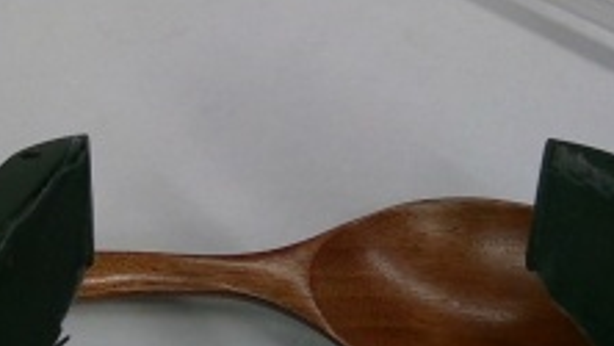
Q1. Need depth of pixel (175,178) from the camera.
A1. Pixel (175,178) sits about 156 mm away.

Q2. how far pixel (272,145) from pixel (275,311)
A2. Roughly 49 mm.

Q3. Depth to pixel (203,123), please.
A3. I'd say 167 mm.

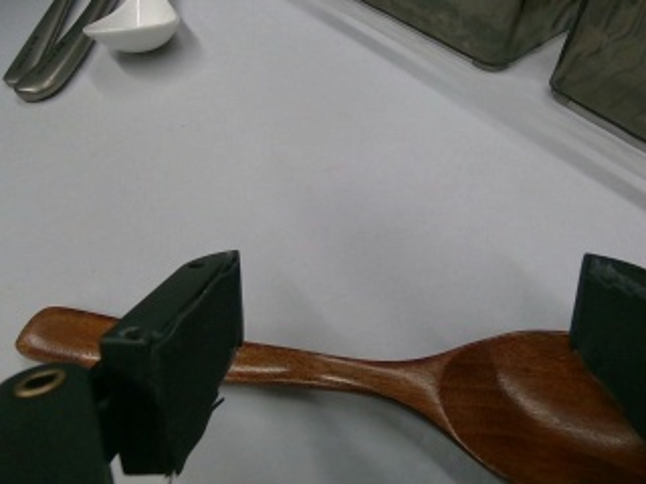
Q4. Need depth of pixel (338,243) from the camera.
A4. Pixel (338,243) sits about 152 mm away.

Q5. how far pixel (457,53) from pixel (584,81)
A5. Roughly 67 mm.

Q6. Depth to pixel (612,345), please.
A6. I'd say 77 mm.

